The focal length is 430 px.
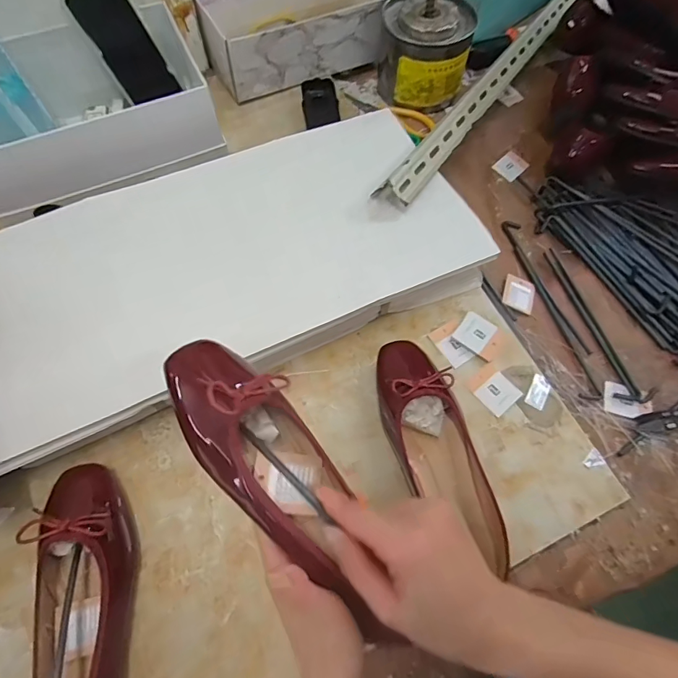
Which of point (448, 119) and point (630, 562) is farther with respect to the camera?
point (448, 119)

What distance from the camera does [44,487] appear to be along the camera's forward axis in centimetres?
43.6

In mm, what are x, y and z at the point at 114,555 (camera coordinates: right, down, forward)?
(-206, 199, 396)

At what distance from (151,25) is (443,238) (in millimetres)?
490

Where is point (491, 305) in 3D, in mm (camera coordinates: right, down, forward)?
(188, -41, 531)

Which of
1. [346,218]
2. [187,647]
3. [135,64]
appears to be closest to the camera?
[187,647]

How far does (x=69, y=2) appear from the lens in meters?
0.533

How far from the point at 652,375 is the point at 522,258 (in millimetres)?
206

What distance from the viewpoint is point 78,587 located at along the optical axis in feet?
1.259

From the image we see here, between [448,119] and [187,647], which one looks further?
[448,119]

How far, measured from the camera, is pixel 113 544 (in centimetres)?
39.9

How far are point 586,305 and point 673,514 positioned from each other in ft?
0.802

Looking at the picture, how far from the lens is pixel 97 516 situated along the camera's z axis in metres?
0.397

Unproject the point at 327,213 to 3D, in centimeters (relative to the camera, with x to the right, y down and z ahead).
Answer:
(-1.4, -15.1, 51.8)

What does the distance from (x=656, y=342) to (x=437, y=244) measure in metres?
0.294

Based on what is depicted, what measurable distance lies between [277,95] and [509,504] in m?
0.656

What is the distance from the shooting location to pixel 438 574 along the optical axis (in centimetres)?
24.5

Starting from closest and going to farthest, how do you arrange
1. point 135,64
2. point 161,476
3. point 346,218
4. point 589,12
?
point 161,476, point 346,218, point 135,64, point 589,12

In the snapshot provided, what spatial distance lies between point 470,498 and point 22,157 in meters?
0.613

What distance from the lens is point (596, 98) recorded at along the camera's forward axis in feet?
1.998

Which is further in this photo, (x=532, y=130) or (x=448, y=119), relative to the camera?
(x=532, y=130)

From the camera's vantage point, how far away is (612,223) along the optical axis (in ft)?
1.951

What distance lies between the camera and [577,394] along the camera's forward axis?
1.606ft
